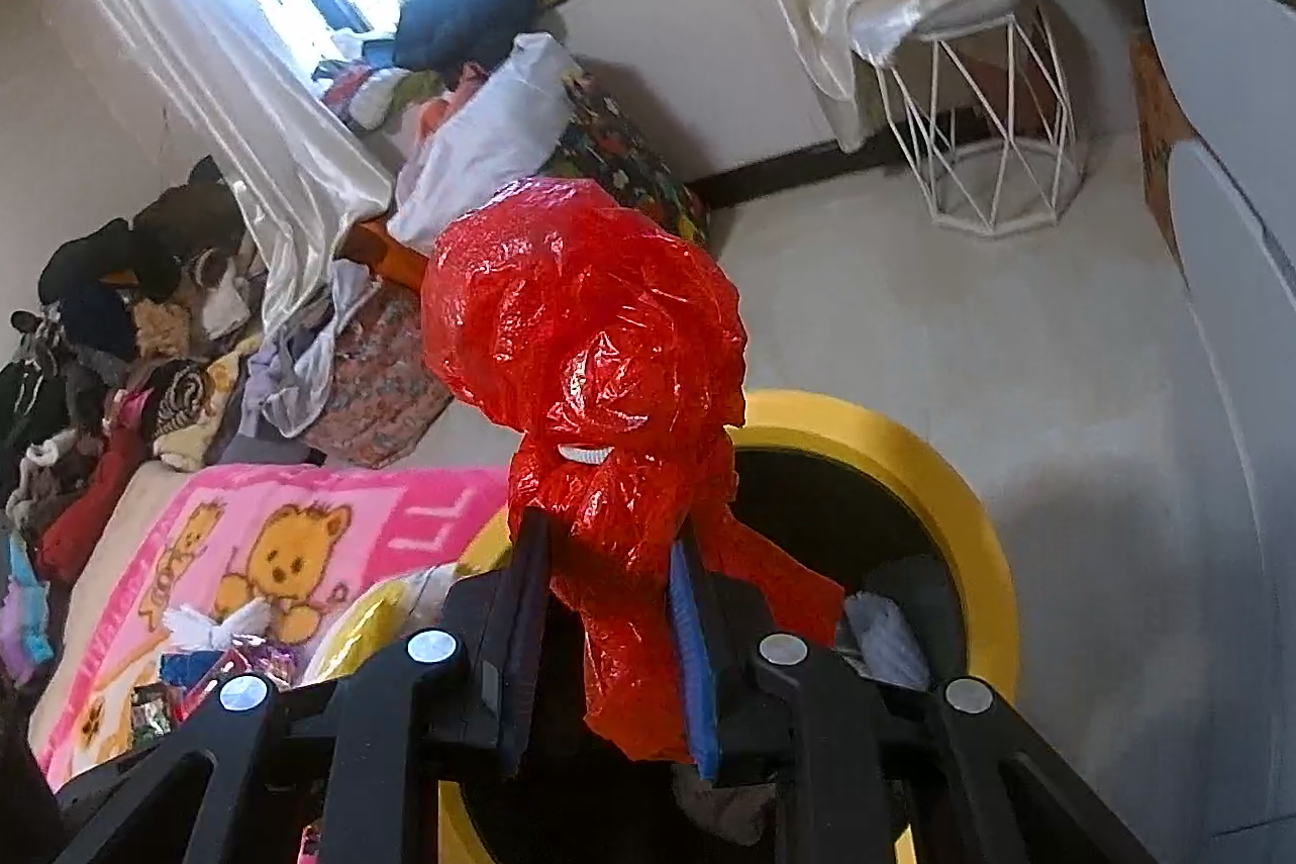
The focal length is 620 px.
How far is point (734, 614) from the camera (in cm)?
8.9
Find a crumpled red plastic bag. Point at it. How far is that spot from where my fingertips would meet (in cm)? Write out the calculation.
Where the fingertips would meet: pixel (611, 546), depth ~ 12.9 cm
Crumpled red plastic bag: pixel (591, 361), depth ~ 11.3 cm
Ahead = object depth - fingertip depth = 11.3 - 12.9 = -1.6 cm
Right of the fingertips ~ -0.4 cm
Down from the fingertips ~ -3.9 cm
Distance = sqrt(ahead**2 + right**2 + down**2) = sqrt((-1.6)**2 + (-0.4)**2 + (-3.9)**2) = 4.2 cm
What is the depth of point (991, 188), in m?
0.984
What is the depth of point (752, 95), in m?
1.255
